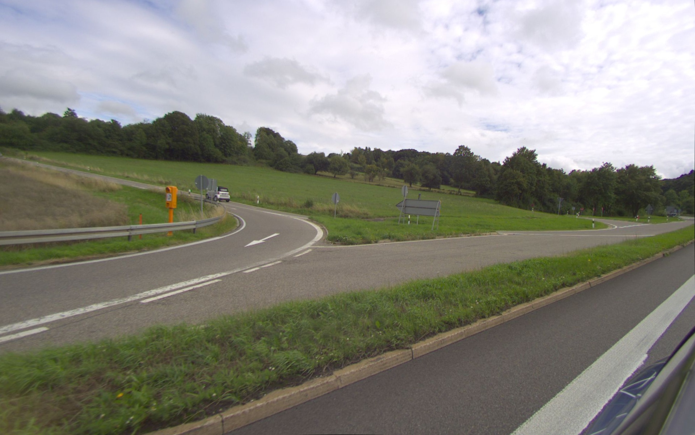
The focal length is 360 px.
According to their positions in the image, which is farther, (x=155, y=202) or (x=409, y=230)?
(x=155, y=202)

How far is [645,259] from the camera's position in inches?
447

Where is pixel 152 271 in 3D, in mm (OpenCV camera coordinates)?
(-4362, 1282, 8252)

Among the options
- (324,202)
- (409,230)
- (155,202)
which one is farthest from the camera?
(324,202)

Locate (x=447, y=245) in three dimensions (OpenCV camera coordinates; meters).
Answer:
(4.52, 1.32, 15.44)

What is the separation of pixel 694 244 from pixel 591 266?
638 inches

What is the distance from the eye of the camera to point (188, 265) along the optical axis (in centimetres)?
903

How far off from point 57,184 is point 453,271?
4454 cm

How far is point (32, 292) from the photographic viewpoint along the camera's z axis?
6089 millimetres

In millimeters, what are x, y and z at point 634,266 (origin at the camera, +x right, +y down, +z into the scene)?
(8107, 1438, 10004)

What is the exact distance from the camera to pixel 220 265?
9062 millimetres

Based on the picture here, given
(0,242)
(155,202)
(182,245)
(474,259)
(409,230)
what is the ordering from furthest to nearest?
(155,202) → (409,230) → (182,245) → (474,259) → (0,242)

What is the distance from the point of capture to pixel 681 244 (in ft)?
55.0

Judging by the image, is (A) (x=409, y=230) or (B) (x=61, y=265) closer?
(B) (x=61, y=265)

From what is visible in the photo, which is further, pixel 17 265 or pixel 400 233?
pixel 400 233

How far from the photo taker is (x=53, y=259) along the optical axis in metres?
9.23

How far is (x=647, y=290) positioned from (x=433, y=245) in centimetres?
828

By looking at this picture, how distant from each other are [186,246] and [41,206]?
60.5 feet

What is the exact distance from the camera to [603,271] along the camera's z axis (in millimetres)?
8391

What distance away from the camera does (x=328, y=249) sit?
13.3 meters

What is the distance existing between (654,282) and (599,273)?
3.66 feet

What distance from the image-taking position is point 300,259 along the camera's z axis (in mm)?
10405

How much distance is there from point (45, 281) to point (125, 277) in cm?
134
